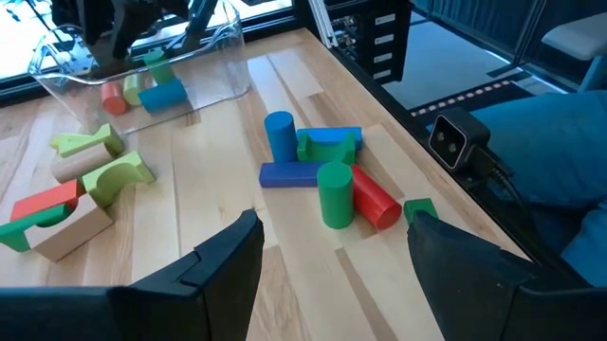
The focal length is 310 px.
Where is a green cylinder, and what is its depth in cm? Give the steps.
Position in the image: (334, 175)
Edges: (319, 196), (351, 195)
Span in the image = √((351 − 319)² + (196 − 195)²) = 32 px
Actual span ≈ 2.6 cm
Depth = focal length × actual span / span in the image = 310 × 2.6 / 32 = 25.2 cm
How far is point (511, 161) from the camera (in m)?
0.589
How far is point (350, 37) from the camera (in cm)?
66.0
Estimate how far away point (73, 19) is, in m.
0.464
